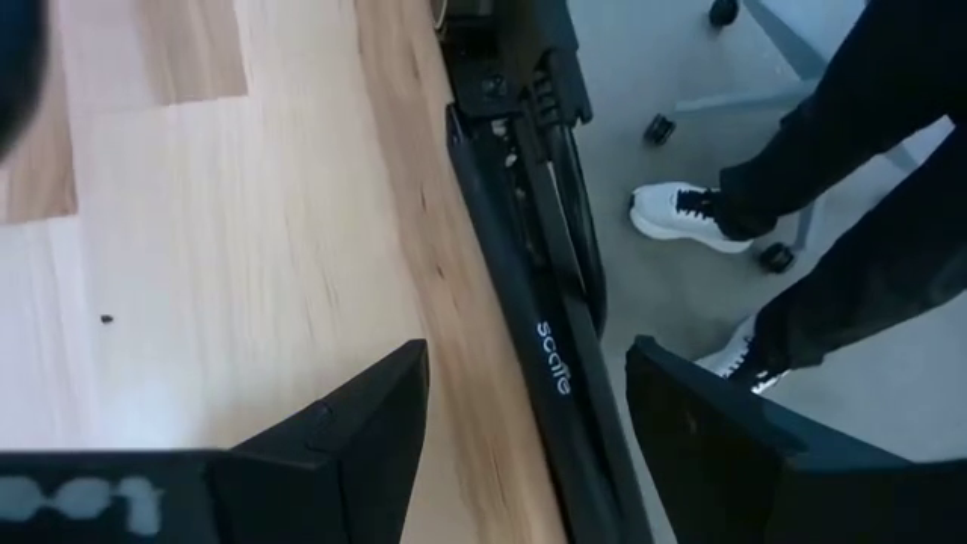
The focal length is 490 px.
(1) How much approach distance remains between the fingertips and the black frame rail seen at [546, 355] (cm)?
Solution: 1.1 centimetres
